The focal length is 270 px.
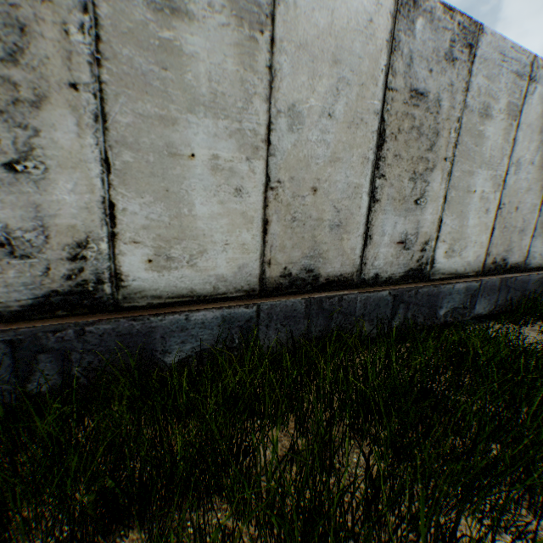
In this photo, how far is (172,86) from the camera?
194 centimetres

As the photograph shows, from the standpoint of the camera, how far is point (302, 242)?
271 cm

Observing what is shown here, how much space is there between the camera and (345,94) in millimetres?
2521

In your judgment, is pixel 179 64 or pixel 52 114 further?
pixel 179 64

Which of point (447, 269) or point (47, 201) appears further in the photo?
point (447, 269)

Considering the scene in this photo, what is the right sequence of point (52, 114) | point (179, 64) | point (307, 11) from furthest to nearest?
point (307, 11) > point (179, 64) > point (52, 114)

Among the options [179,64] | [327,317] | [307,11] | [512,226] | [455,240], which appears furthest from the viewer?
[512,226]

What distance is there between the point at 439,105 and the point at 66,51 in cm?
346

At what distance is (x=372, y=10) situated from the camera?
8.00 feet

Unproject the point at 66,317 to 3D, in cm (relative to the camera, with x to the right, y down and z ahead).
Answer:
(-151, 34, 201)

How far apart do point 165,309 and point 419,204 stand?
121 inches

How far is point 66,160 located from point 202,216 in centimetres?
94

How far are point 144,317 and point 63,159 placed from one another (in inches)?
48.6

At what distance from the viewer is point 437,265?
12.1 ft

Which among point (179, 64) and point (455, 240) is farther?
point (455, 240)

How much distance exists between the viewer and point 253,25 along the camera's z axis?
2062 millimetres

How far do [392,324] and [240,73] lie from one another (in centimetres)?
321

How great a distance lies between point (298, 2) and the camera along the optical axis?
216 centimetres

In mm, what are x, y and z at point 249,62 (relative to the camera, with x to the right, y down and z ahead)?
(-169, -1629, 2115)

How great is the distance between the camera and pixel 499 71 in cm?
330

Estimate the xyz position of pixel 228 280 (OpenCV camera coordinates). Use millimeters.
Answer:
(-391, 81, 2475)

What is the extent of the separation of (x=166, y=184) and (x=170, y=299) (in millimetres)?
925

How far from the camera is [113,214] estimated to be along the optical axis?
198cm
